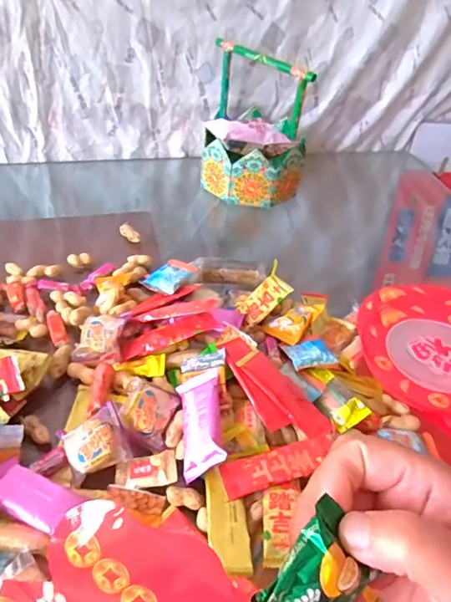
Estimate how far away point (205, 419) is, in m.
0.438
